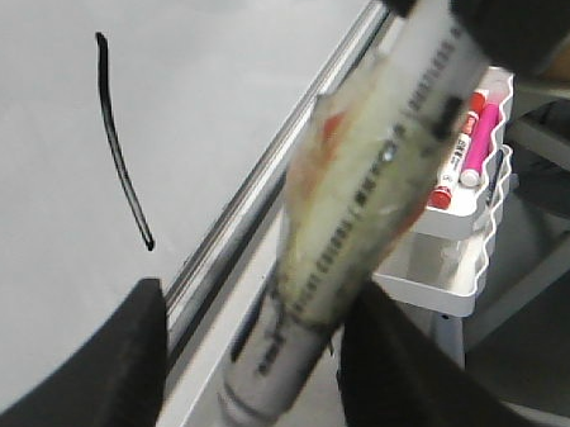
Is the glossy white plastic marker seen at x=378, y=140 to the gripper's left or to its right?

right

